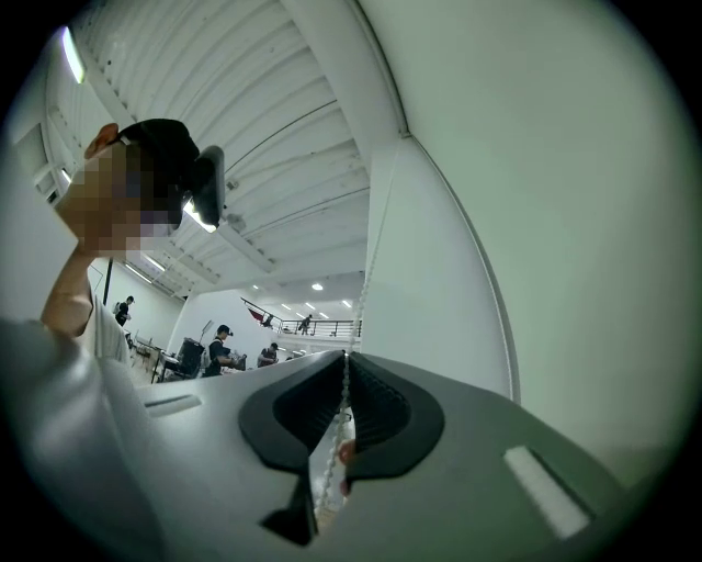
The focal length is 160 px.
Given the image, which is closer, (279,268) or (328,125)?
(328,125)

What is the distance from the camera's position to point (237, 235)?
6.097ft

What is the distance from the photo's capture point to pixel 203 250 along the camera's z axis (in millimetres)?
2288

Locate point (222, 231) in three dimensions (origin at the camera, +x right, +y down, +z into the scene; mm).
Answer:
(-1538, -523, 1673)

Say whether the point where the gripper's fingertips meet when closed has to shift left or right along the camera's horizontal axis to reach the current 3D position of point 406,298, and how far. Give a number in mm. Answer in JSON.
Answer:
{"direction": "right", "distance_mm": 91}

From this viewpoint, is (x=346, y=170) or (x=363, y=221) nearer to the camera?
(x=346, y=170)

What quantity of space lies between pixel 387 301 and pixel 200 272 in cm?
394.7

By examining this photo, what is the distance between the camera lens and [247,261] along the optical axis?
7.809 ft

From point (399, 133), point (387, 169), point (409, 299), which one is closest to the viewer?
point (409, 299)

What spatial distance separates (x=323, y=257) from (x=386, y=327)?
185.8 centimetres

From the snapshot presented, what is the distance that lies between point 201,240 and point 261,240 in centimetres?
119.6

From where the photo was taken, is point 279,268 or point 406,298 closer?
point 406,298

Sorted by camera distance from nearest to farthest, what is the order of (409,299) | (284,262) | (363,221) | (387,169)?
1. (409,299)
2. (387,169)
3. (363,221)
4. (284,262)

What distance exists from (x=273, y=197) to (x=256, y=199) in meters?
0.209

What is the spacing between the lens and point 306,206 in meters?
1.499

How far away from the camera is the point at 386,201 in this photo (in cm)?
39.3

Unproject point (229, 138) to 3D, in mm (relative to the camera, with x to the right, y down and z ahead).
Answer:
(-972, -1100, 932)

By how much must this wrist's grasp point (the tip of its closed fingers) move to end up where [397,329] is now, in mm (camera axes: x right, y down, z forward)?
(74, 25, 113)

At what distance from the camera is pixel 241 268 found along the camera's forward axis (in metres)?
2.598

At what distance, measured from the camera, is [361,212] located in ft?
4.887

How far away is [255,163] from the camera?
3.718 feet

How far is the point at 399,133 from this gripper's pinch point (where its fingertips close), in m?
0.999

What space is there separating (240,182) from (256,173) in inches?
8.49

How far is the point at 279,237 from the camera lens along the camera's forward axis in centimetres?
189.5

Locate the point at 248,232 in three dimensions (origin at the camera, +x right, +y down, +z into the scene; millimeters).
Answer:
(-1264, -528, 1847)

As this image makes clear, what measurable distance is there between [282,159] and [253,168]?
0.974 ft
